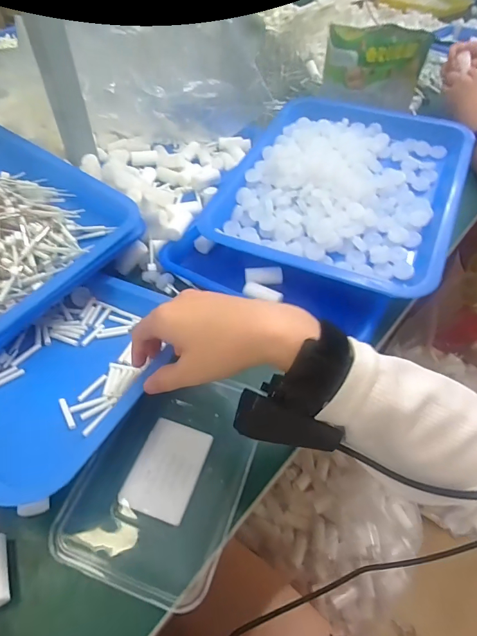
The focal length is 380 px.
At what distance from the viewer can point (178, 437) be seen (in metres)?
0.320

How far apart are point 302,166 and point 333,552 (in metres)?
0.566

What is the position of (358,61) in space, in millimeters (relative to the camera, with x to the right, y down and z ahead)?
(176, -377, 563)

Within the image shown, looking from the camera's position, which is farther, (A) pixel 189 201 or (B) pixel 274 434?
(A) pixel 189 201

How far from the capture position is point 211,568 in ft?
0.857

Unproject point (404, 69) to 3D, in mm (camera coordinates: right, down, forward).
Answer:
(251, -376, 578)

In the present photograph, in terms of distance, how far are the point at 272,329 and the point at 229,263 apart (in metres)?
0.252

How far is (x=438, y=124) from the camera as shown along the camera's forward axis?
0.514 m

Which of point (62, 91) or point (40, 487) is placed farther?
point (62, 91)

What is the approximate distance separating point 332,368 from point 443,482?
104mm

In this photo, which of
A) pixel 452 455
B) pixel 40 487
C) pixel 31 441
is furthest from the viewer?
pixel 31 441

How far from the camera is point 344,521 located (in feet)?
2.058

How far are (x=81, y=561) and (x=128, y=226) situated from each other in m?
0.297

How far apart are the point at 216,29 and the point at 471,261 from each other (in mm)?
746

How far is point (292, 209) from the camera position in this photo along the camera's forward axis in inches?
17.76

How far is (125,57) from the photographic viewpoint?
538 mm

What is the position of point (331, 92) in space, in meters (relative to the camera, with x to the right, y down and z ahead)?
(0.145, -0.354, 0.599)

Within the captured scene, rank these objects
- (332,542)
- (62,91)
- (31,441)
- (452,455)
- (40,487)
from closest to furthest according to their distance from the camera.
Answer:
(452,455), (40,487), (31,441), (62,91), (332,542)

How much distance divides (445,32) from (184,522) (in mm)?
1379

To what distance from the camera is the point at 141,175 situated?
0.543m

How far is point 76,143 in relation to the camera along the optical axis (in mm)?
496

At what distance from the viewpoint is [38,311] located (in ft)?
1.158
